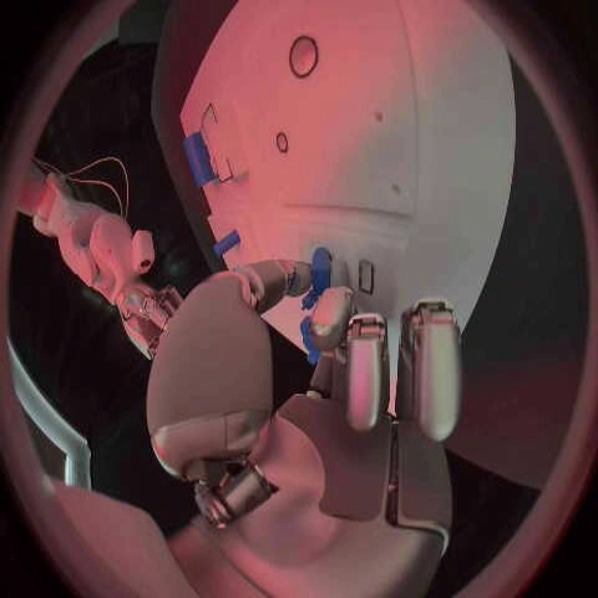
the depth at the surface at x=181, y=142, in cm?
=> around 23.1 centimeters
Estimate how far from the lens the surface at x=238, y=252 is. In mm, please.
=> around 248 millimeters
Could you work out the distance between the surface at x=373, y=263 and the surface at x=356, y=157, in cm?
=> around 5.6 centimeters
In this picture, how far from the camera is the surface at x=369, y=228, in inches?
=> around 3.9 inches
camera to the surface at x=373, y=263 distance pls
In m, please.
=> around 0.109 meters
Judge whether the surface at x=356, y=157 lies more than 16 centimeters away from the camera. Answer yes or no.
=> no
